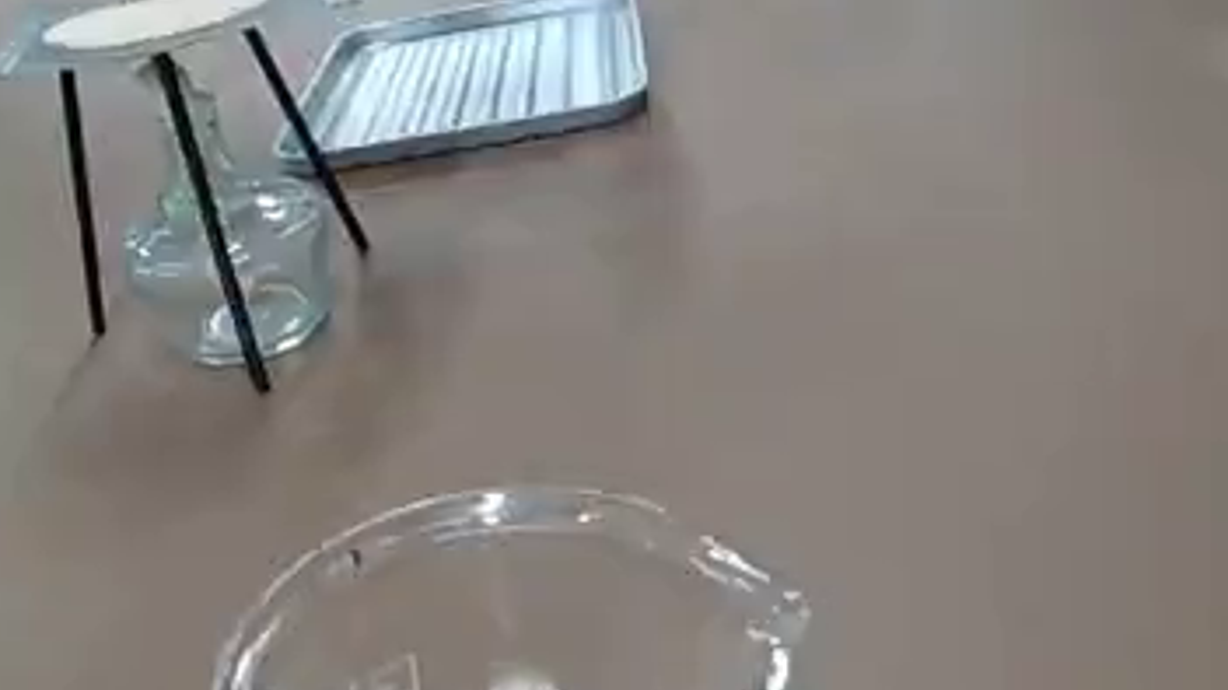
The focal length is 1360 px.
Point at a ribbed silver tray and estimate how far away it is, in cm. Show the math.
Location: (498, 75)
Endpoints: (302, 108), (643, 46)
Span in pixels = sqrt((643 - 302)^2 + (108 - 46)^2) = 347 px
Physical span ≈ 19.7 cm
Depth = focal length * physical span / span in pixels = 1360 * 19.7 / 347 = 77.2 cm
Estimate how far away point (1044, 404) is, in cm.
39.5
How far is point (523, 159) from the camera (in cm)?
66.3
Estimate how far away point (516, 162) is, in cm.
65.9
